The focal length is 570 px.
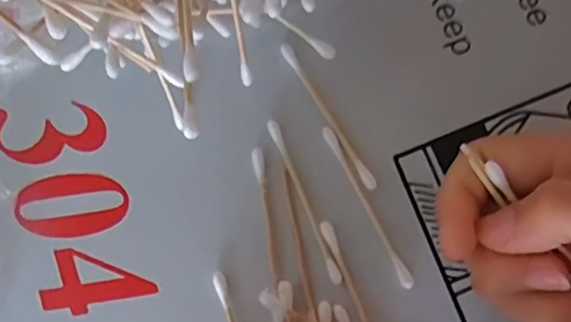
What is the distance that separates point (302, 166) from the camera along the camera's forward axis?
0.778 feet

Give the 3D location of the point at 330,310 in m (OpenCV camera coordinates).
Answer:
(0.018, 0.059, 0.225)

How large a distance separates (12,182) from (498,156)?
0.619ft

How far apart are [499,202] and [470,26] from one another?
0.302 ft

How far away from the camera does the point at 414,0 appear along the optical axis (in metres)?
0.26

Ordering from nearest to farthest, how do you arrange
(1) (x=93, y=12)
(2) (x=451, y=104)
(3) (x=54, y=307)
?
1. (1) (x=93, y=12)
2. (3) (x=54, y=307)
3. (2) (x=451, y=104)

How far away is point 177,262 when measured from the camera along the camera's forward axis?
0.23 m

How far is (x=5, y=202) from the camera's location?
0.23 m

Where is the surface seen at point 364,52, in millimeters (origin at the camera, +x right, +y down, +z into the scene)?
(35, -48, 255)

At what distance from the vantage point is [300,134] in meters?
0.24

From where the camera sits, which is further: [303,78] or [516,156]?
[303,78]

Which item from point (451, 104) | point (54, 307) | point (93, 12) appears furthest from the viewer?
point (451, 104)

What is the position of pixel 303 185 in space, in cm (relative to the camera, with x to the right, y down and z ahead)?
(0.7, 1.0, 23.6)

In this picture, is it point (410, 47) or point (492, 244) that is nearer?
point (492, 244)

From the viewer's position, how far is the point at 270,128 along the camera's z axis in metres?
0.24

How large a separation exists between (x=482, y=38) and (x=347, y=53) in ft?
0.19

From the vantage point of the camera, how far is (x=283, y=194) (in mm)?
235

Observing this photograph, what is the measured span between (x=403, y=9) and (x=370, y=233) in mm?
102

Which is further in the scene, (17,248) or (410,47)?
(410,47)

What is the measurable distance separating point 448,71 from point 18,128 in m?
0.18

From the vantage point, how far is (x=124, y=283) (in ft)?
0.75

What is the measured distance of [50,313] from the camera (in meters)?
0.23
